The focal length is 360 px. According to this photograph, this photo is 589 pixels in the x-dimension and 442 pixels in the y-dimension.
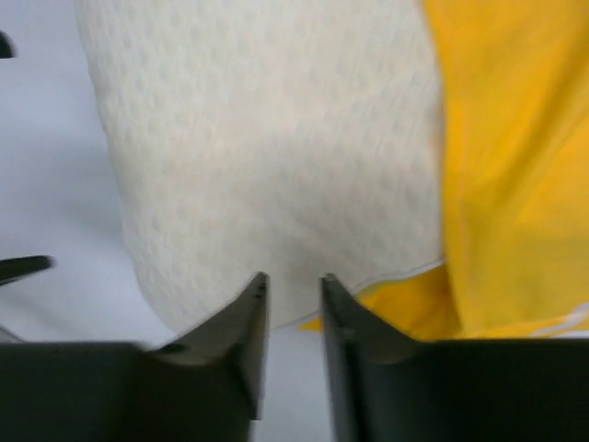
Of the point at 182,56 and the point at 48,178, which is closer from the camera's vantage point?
the point at 182,56

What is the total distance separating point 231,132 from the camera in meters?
0.20

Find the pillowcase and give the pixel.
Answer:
[515, 166]

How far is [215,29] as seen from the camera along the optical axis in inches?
7.85

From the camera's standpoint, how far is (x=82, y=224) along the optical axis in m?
0.37

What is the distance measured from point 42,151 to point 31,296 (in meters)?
0.16

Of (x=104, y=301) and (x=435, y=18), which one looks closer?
(x=435, y=18)

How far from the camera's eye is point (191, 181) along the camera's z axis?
212mm

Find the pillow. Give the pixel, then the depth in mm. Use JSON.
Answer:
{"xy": [276, 138], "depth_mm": 201}

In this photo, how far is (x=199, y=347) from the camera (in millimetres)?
74

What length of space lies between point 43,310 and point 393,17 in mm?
433

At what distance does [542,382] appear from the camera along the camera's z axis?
0.03 metres

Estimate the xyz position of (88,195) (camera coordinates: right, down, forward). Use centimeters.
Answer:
(-21.2, -2.8, 36.3)

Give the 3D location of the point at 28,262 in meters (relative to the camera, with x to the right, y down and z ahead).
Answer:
(-0.111, 0.016, 0.147)

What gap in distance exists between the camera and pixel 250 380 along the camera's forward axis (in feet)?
0.29

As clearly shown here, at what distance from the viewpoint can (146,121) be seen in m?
0.21

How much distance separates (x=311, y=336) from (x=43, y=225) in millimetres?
313

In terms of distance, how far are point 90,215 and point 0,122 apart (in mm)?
170

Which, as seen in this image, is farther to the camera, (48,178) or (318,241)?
(48,178)
